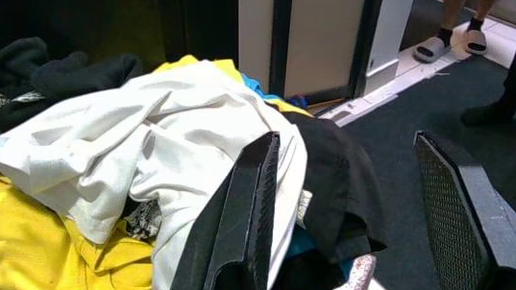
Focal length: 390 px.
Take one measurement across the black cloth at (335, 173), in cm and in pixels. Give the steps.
Physical size ≈ 12.3 cm
Edge pixels: (327, 120), (349, 258)
Size in the image = √((349 - 327)² + (258 - 120)²) = 140 px
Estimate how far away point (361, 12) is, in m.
1.195
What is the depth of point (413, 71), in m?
1.539
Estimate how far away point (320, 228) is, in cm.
28.4
